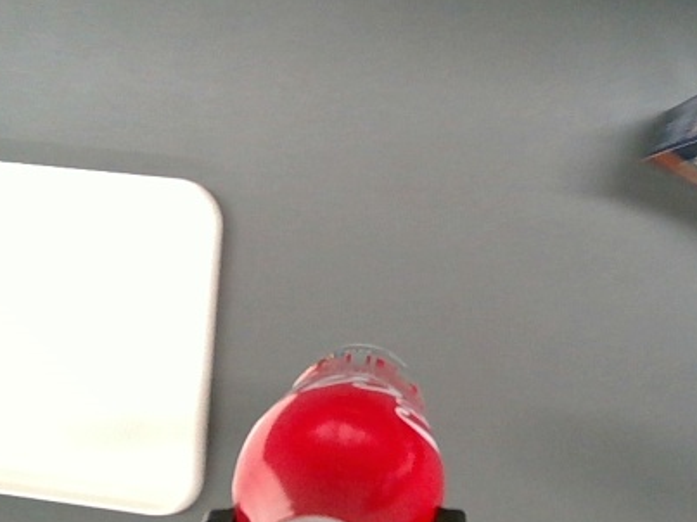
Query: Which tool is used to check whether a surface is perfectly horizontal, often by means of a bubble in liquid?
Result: A spirit level
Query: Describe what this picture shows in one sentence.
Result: A gripper holds a red-labelled bottle above a grey surface, with a white rounded-corner object on the left and part of a dark blue and orange box at the right edge.
Query: What's the depth of the bottle at (326, 498) in this frame? I need it in cm. Roughly is fine. Spell it out.
Result: Thirteen centimetres
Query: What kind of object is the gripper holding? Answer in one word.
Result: Bottle
Query: Please report the distance between the lens and the spot at (405, 353). I need it in cm. Roughly is fine. Spell it out.
Result: Fifty-one centimetres
